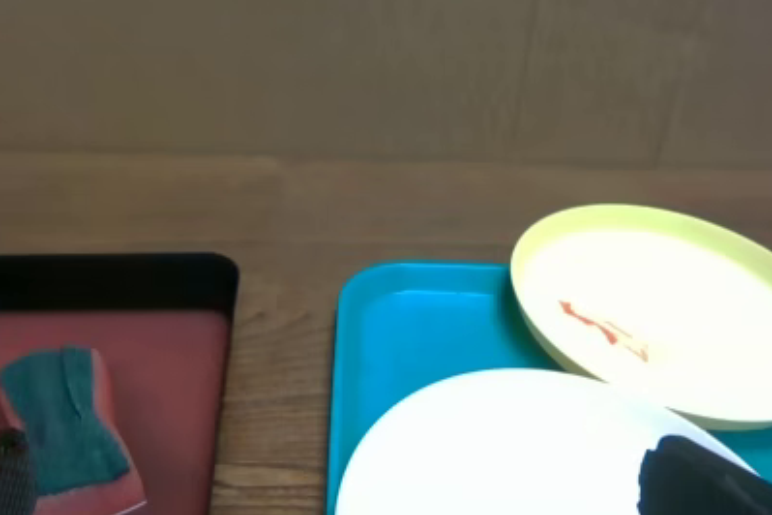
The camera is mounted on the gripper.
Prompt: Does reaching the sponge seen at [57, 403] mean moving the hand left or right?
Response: left

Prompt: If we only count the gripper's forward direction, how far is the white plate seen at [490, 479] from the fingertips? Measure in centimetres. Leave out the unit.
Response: 14.1

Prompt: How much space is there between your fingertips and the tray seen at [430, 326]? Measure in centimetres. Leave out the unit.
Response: 29.8

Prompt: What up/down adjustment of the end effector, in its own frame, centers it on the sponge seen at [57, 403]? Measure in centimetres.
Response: down: 12.0

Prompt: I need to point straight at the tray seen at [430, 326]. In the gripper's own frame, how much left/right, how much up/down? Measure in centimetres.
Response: right: 5.5, then down: 14.5

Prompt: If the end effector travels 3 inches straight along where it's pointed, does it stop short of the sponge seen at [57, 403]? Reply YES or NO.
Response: YES

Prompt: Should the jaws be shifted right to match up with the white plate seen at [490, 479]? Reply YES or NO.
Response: YES

